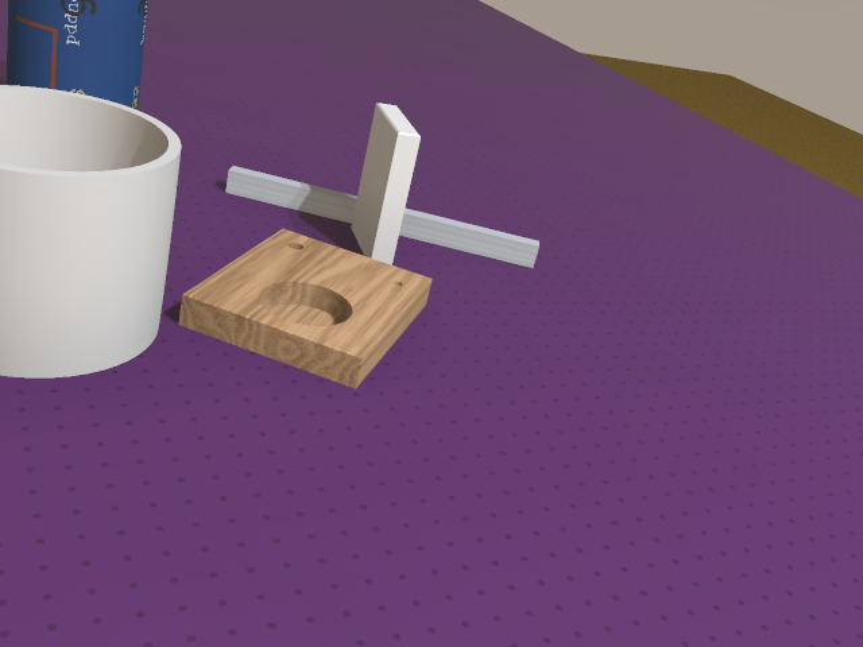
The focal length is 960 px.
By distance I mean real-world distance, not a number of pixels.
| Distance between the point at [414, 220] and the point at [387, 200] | 5.9 centimeters |
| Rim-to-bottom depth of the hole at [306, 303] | 1.1 centimeters |
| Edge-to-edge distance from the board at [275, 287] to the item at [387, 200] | 1.9 centimeters |
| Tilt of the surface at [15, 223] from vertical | 0° |
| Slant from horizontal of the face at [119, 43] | 90° |
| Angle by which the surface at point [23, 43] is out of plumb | 0° |
